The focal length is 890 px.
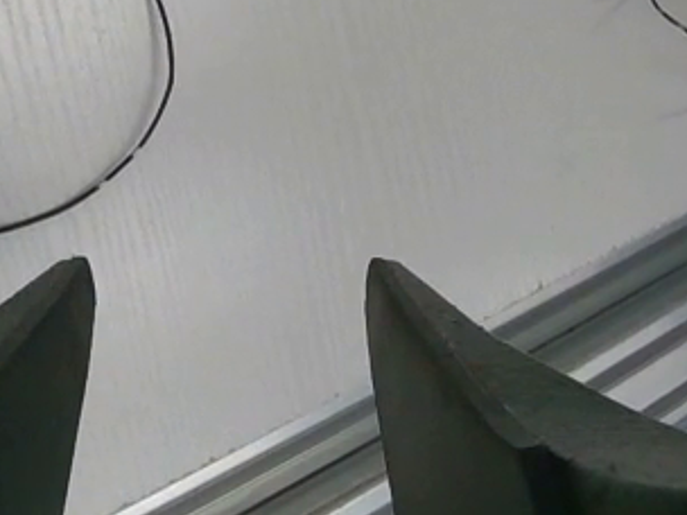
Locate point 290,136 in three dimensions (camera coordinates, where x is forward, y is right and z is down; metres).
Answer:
(0.282, -0.019, -0.039)

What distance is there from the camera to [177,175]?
0.26 m

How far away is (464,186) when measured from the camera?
1.083 ft

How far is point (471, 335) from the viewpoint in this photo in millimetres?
106

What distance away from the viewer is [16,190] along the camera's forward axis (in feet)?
0.76

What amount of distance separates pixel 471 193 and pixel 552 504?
0.895ft

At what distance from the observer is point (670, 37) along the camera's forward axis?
382mm

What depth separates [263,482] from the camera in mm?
308

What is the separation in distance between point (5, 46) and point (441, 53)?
0.506 feet

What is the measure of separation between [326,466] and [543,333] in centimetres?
11.1

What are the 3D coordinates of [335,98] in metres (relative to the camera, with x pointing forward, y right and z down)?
(0.288, -0.004, -0.052)

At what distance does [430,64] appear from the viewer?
0.31 m

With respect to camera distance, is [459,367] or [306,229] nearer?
[459,367]

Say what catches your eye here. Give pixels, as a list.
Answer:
- lone strand (168, 50)

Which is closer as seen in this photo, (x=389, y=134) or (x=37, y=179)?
(x=37, y=179)

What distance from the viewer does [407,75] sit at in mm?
304

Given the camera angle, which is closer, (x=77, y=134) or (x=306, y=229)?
(x=77, y=134)

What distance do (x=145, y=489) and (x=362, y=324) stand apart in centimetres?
9.3
